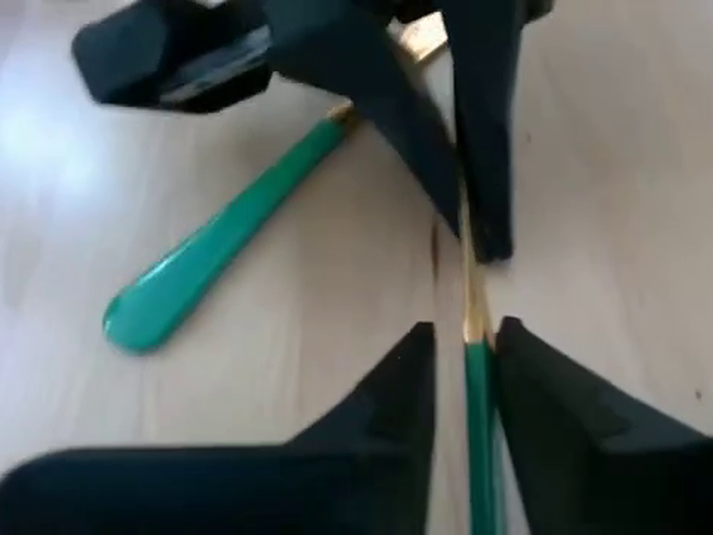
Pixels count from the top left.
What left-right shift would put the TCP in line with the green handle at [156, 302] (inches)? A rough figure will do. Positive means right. -3
